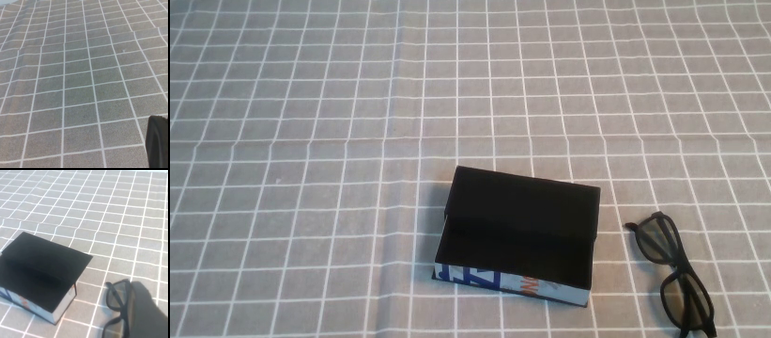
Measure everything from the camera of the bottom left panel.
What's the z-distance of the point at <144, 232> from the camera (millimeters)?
Approximately 492 millimeters.

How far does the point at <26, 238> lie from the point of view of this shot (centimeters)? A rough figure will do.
Estimated at 43 centimeters.

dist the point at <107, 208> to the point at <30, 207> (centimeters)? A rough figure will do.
It's about 21 centimeters.

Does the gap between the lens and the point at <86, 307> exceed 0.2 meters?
yep

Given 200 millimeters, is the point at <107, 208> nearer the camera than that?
nope

